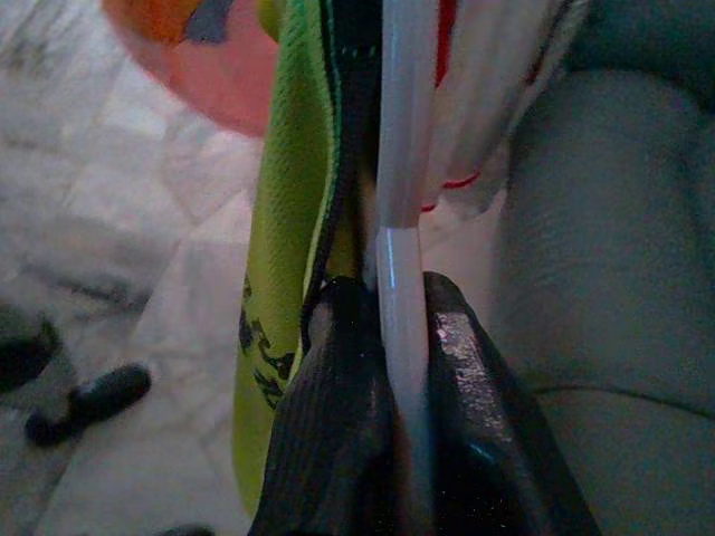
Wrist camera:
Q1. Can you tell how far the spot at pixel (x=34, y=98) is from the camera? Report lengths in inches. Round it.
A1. 41in

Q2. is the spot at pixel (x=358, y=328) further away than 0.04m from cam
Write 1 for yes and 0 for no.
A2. 1

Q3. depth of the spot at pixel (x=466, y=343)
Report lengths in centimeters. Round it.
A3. 7cm

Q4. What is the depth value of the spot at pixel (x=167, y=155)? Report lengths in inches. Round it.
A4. 40in

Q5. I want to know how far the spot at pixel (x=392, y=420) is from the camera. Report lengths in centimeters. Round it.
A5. 6cm

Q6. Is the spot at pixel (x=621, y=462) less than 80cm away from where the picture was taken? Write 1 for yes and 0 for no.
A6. 1

